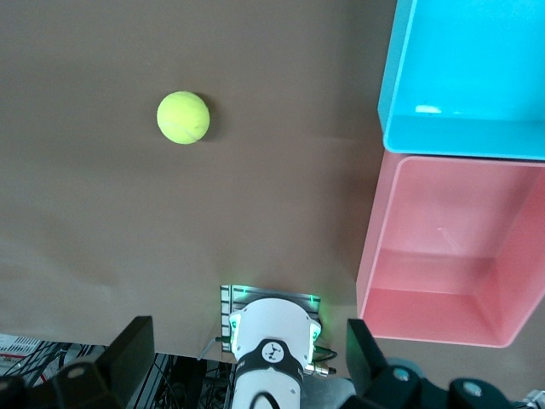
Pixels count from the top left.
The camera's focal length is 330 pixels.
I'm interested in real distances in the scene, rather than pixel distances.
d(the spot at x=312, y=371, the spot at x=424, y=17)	678 mm
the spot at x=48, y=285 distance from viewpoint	672 mm
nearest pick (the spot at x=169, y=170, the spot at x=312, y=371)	the spot at x=169, y=170
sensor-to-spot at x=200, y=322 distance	697 mm
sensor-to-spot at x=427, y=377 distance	729 mm
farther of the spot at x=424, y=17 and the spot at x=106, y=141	the spot at x=106, y=141
